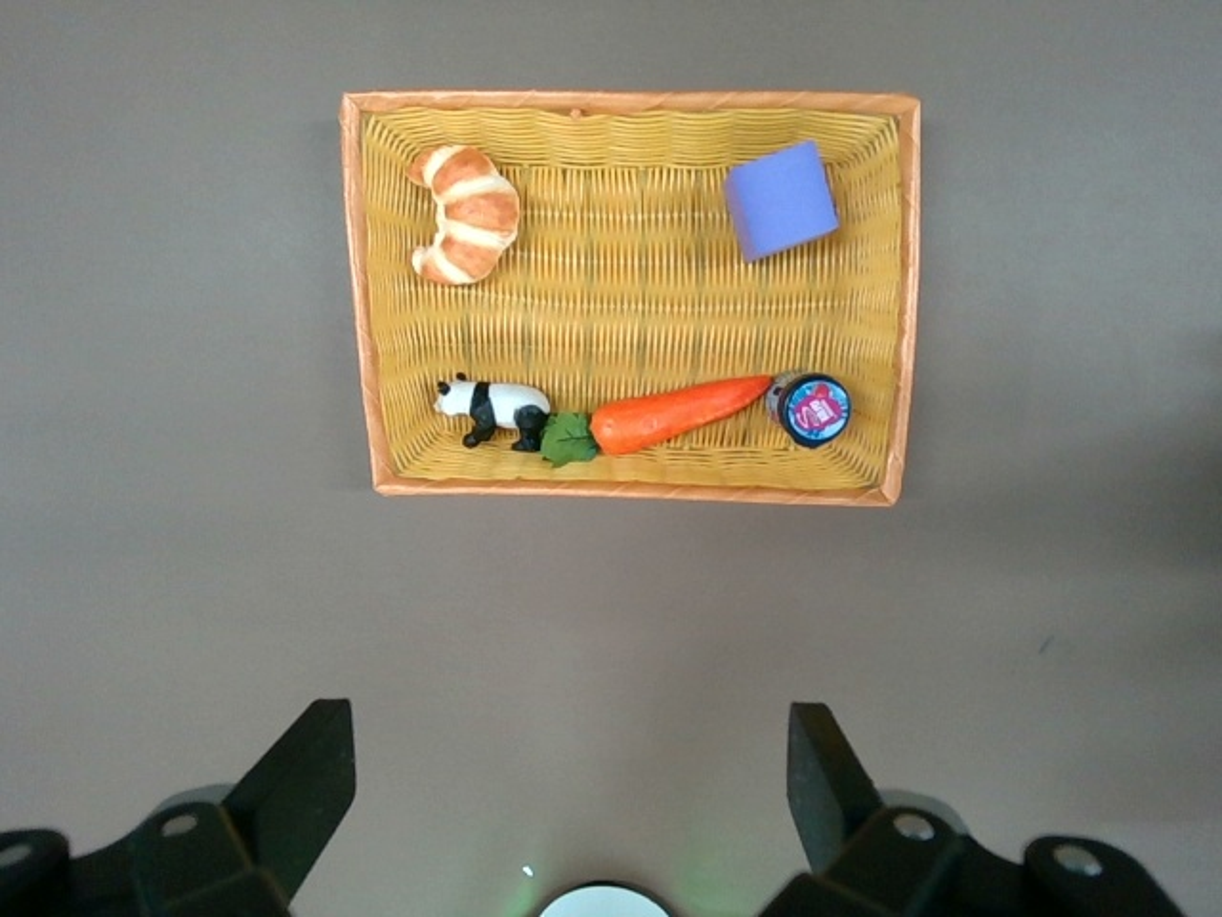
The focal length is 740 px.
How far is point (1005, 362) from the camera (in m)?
0.586
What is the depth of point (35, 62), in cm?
56.9
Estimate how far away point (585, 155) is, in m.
0.551
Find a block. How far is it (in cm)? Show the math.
Location: (778, 195)
Edges: (732, 217), (828, 185)
Size in the image = √((828 − 732)² + (217 − 185)²) = 101 px
Actual size ≈ 6.7 cm
Distance from the camera = focal length × actual size / size in the image = 740 × 6.7 / 101 = 49.1 cm
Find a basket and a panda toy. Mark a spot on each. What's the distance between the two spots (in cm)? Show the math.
Basket: pixel (625, 295), depth ≈ 58.3 cm
Panda toy: pixel (503, 405), depth ≈ 57.4 cm
Offset across the image ≈ 12.9 cm
Depth offset = 58.3 − 57.4 = 0.9 cm
Straight-line distance = √(offset across the image² + depth offset²) = √(12.9² + 0.9²) = 12.9 cm
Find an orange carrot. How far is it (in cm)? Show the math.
Location: (631, 425)
Edges: (593, 433), (759, 398)
Size in the image = √((759 − 593)² + (433 − 398)²) = 170 px
Actual size ≈ 13.2 cm
Distance from the camera = focal length × actual size / size in the image = 740 × 13.2 / 170 = 57.5 cm
